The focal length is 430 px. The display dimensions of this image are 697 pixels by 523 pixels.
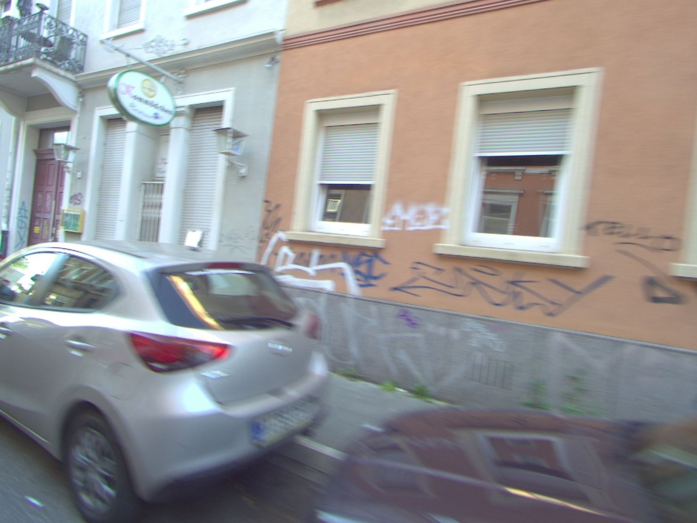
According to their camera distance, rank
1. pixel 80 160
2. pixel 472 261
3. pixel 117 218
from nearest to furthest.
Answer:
1. pixel 472 261
2. pixel 117 218
3. pixel 80 160

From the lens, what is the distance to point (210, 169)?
741 cm

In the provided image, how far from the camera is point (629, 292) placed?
4.30 meters

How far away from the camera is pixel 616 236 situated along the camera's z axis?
14.3 feet

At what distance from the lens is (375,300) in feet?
17.6

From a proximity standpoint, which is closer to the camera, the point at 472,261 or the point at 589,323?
the point at 589,323

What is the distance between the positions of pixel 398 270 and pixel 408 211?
0.72 meters

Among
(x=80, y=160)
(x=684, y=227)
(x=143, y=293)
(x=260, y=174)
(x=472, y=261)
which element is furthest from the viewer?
(x=80, y=160)

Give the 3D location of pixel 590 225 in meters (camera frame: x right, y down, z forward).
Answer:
(2.45, -0.35, 4.48)

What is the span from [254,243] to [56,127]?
720 cm

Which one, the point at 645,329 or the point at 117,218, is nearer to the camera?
the point at 645,329

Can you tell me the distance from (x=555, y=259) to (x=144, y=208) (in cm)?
740

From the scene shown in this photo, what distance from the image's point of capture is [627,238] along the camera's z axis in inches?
170

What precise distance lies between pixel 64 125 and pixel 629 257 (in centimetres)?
1130

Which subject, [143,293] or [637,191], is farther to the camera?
[637,191]

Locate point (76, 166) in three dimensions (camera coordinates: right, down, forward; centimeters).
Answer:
(-586, -197, 907)

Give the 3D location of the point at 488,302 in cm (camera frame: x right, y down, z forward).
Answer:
(156, 44, 488)

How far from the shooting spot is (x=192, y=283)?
8.51 feet

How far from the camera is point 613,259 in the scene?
438 cm

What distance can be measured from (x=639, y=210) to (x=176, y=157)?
6846mm

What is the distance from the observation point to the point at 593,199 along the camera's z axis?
4483 mm

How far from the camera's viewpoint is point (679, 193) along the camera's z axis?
4178 millimetres

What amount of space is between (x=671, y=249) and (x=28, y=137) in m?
12.9
